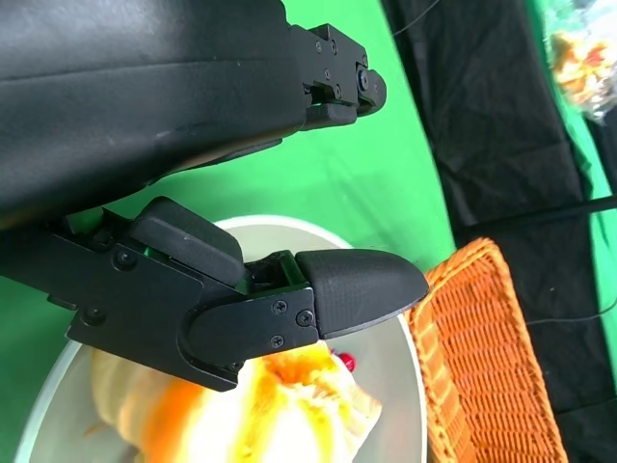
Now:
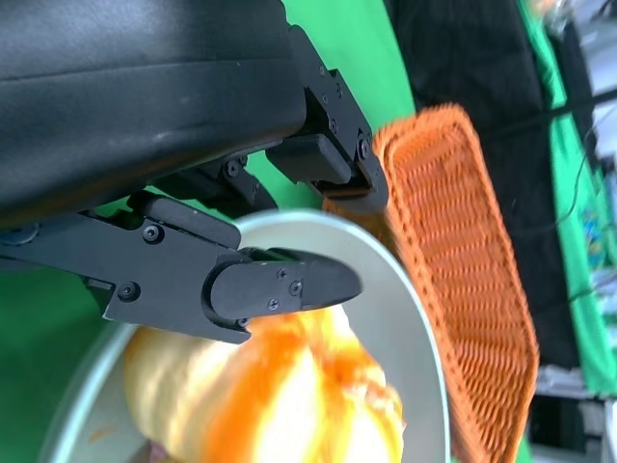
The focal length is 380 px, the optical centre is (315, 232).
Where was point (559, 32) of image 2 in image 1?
[600, 117]
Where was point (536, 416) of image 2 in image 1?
out of view
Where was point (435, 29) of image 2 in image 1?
[471, 117]
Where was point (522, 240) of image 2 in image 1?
[562, 329]
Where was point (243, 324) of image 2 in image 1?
on the gripper
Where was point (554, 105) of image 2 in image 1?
[595, 195]
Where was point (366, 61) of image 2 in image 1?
[399, 180]
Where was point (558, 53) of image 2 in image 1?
[599, 138]
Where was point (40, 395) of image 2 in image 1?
out of view
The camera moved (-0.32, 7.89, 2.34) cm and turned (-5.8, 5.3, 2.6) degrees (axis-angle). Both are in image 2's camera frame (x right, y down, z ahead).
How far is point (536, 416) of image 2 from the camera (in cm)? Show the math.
In image 1: out of view, so can't triangulate
Depth by eye ≈ 162.7 cm
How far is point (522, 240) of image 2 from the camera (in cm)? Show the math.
In image 1: (562, 329)
Lens distortion: small
Without the rotation = (562, 329) rotated by (5.8, -5.3, -2.6) degrees = (514, 275)
Shift in y = 275 − 240 = 35 px
Pixels from centre = 275 − 232 = 43 px
Depth = (focal length × move down − pixels from centre × move ahead) ÷ shift = (380 × 7.89 − 43 × 2.34) ÷ 35 = (2998.2 − 100.62) ÷ 35 = 2897.58 ÷ 35 = 82.8 cm
